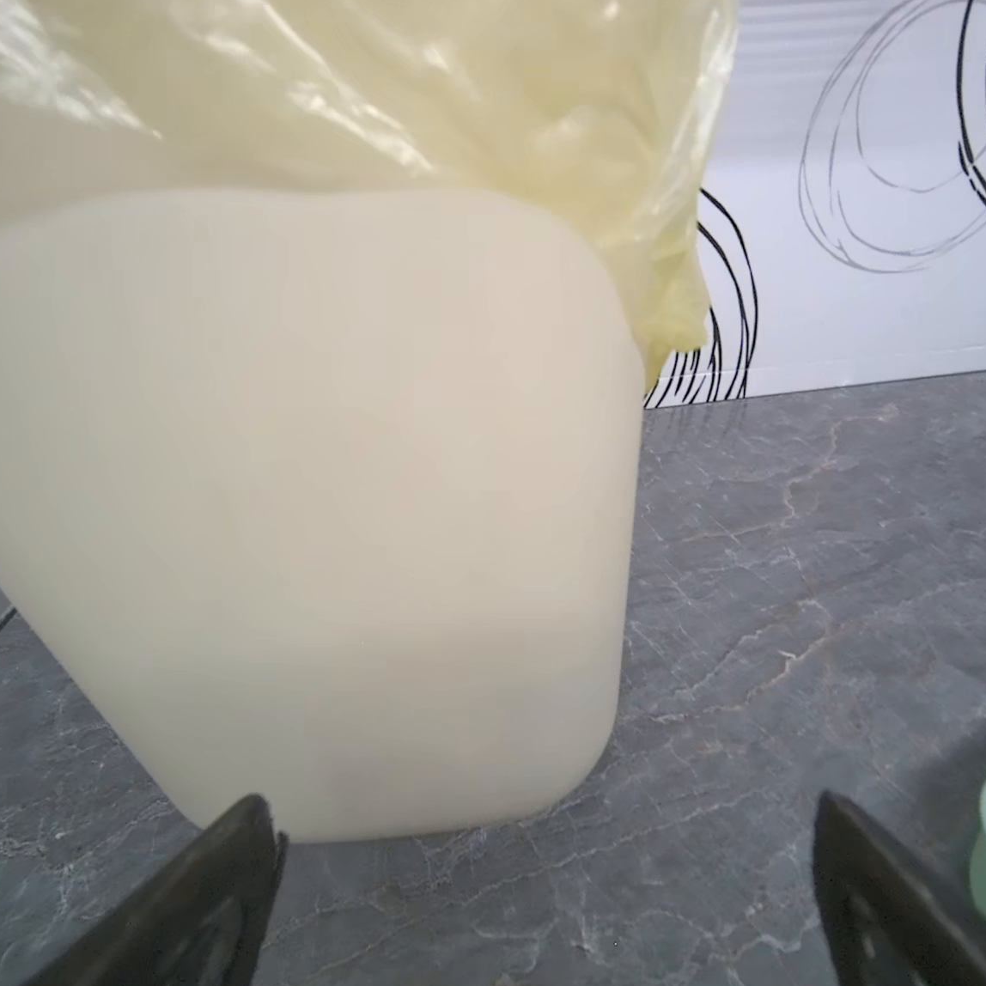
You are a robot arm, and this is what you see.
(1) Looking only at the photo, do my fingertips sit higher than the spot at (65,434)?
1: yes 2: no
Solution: 2
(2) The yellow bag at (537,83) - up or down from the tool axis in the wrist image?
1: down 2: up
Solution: 2
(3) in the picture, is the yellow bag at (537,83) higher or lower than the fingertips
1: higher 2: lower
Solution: 1
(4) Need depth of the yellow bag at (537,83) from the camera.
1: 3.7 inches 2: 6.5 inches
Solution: 1
